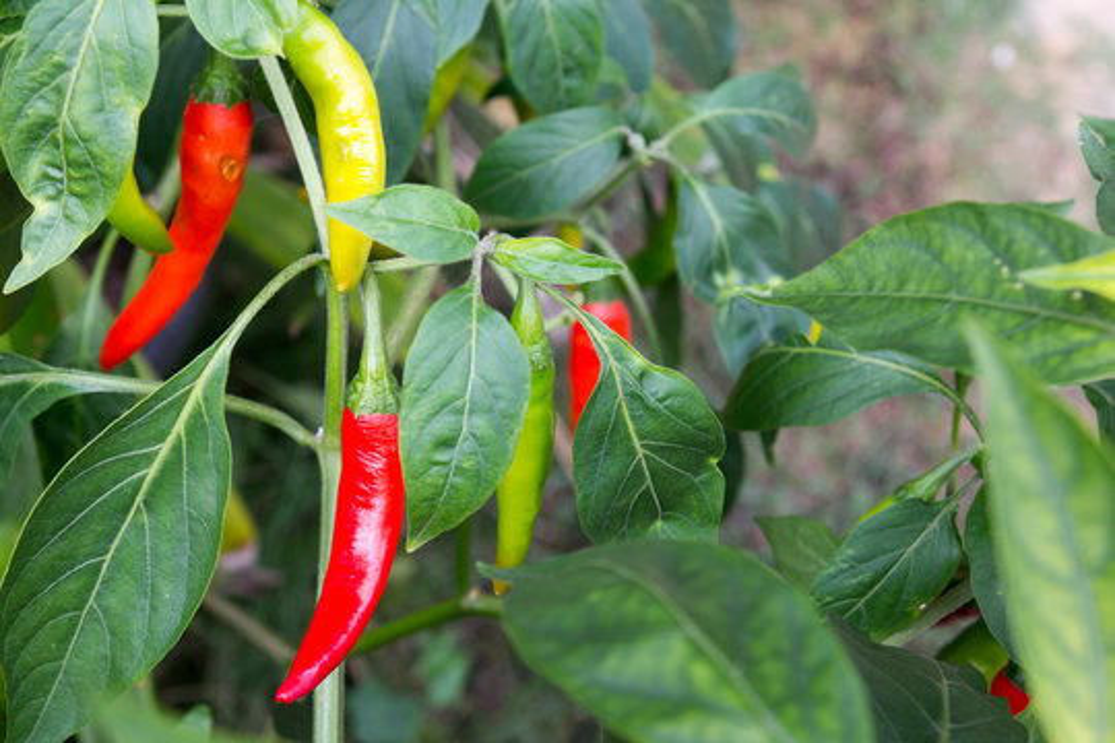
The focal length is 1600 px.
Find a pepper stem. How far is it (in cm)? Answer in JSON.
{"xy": [372, 360], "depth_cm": 42.8}
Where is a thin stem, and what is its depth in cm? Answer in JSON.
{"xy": [298, 145], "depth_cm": 42.1}
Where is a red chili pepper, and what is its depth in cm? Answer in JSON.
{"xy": [358, 514], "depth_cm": 42.8}
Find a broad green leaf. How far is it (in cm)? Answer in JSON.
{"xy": [459, 411], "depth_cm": 39.4}
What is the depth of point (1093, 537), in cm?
29.3
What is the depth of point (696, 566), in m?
0.327
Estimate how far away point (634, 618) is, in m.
0.318
